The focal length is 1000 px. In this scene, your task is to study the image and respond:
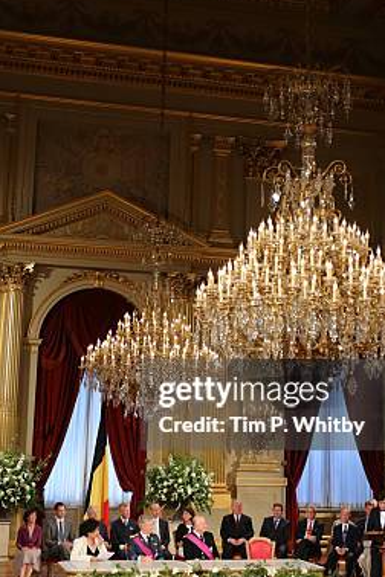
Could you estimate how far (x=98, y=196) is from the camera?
48.3ft

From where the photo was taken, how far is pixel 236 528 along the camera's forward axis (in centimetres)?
1192

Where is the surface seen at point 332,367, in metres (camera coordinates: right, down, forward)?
(2.05, 1.15, 14.62)

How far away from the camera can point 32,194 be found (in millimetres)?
14764

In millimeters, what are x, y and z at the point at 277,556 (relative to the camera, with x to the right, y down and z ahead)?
(993, 3133, 11773)

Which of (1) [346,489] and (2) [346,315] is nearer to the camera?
(2) [346,315]

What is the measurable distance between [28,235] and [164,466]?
3818 mm

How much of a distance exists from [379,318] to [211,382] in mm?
6831

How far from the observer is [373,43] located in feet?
53.8

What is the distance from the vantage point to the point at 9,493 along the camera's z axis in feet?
42.8

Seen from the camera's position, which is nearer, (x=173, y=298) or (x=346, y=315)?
(x=346, y=315)

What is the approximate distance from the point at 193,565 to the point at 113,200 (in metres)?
6.98

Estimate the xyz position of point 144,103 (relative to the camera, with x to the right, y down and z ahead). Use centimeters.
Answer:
(-75, -287, 1534)

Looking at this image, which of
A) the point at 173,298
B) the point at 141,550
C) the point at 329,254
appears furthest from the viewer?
the point at 173,298

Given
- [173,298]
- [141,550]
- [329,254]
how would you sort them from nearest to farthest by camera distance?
1. [329,254]
2. [141,550]
3. [173,298]

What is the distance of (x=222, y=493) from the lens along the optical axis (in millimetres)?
14523

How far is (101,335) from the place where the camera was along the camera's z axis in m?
14.8

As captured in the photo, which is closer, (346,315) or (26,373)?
(346,315)

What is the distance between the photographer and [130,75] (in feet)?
49.9

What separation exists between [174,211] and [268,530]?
17.2 feet

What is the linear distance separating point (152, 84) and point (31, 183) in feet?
8.04

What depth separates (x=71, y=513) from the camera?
14696 millimetres

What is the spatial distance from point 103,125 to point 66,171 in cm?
93
